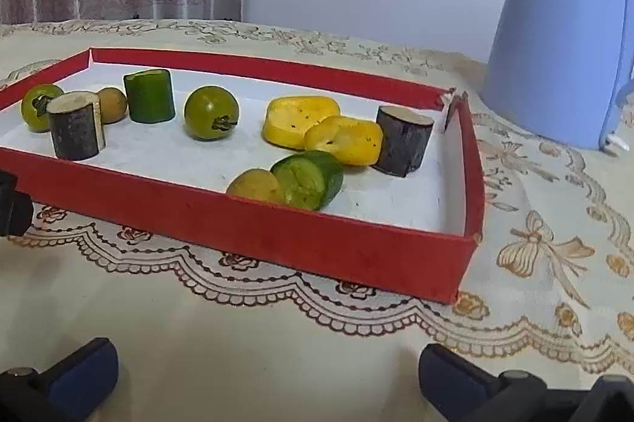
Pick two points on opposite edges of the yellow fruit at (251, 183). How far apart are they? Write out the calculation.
Actual span ~ 2.1 cm
Opposite edges: (233, 180), (280, 188)
Span in pixels = sqrt((280 - 233)**2 + (188 - 180)**2) = 48 px
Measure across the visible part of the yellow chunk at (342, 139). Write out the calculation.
Actual span ~ 4.2 cm
Opposite edges: (306, 134), (381, 146)
Span in pixels = sqrt((381 - 306)**2 + (146 - 134)**2) = 76 px
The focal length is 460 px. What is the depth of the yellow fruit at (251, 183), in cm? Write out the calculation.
Distance = focal length * actual span / span in pixels = 460 * 2.1 / 48 = 20.1 cm
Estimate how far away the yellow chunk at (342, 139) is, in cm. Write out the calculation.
Distance = focal length * actual span / span in pixels = 460 * 4.2 / 76 = 25.4 cm
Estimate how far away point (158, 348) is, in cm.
16.0
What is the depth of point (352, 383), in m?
0.152
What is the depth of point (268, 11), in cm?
124.5
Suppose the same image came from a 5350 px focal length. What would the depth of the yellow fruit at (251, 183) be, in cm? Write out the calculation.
Distance = focal length * actual span / span in pixels = 5350 * 2.1 / 48 = 234.1 cm
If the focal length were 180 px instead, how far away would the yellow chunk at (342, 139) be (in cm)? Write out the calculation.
Distance = focal length * actual span / span in pixels = 180 * 4.2 / 76 = 9.9 cm
